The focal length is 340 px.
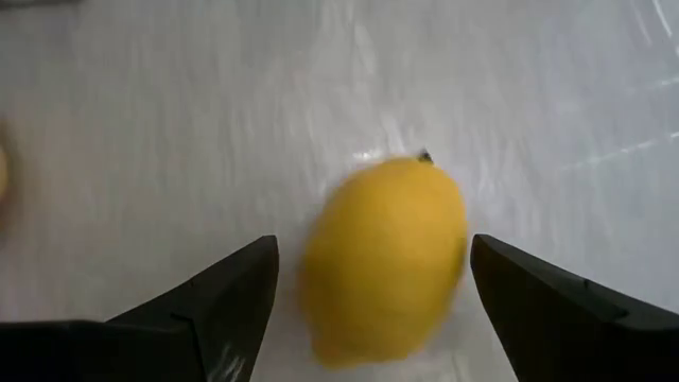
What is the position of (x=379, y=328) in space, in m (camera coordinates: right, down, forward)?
(0.012, 0.043, 0.108)

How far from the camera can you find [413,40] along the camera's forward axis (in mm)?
159

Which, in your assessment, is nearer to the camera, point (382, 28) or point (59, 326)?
point (59, 326)

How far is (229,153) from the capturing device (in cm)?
14.6

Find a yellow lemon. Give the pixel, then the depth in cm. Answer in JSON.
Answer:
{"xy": [384, 255], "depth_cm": 10.7}

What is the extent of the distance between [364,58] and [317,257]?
0.305ft

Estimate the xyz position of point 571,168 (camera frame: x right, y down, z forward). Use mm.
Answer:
(104, -11, 154)

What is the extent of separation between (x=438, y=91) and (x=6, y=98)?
0.606ft

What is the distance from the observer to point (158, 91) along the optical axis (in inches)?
5.84

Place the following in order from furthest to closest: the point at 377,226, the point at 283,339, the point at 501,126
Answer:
the point at 501,126
the point at 283,339
the point at 377,226

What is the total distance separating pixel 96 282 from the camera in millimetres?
134

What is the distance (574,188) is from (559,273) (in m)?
0.096

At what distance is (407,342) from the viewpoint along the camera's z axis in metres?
0.111

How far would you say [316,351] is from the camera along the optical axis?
0.132 metres

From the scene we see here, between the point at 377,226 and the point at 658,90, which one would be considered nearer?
the point at 377,226

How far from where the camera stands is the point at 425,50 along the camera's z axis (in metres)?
0.159

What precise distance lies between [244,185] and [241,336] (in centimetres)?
7.8

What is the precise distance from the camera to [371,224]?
111 millimetres
